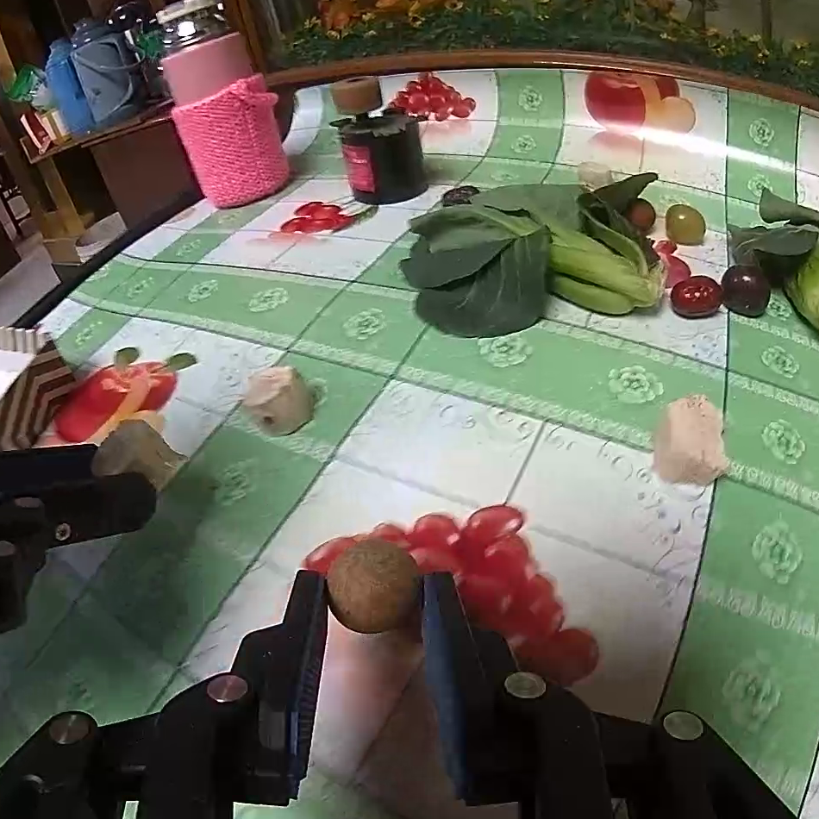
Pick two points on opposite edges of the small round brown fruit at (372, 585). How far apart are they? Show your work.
Actual size ~ 2.2 cm
Opposite edges: (360, 632), (384, 540)
Size in pixels = sqrt((384 - 360)**2 + (632 - 540)**2) = 95 px
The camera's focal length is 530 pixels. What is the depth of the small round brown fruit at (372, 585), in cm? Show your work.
Distance = focal length * actual size / size in pixels = 530 * 2.2 / 95 = 12.3 cm
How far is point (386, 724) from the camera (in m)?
0.133
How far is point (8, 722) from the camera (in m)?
0.145
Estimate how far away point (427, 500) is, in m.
0.179
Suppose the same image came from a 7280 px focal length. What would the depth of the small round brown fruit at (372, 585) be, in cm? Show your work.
Distance = focal length * actual size / size in pixels = 7280 * 2.2 / 95 = 168.6 cm
